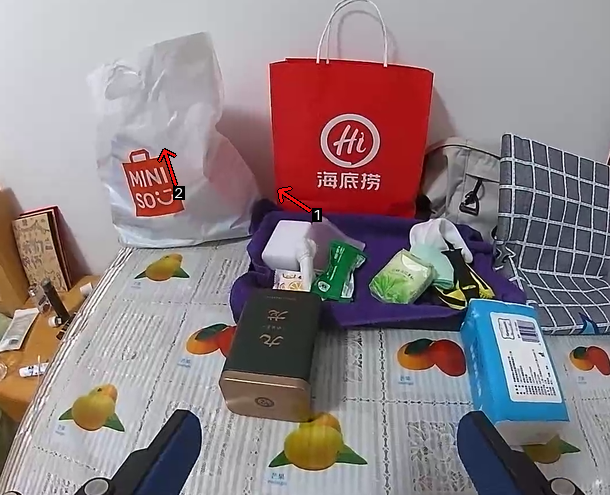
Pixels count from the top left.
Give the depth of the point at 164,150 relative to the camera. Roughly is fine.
about 17in
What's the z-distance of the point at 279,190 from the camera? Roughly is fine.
about 22in
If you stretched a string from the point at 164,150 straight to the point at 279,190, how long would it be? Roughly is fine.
about 8in
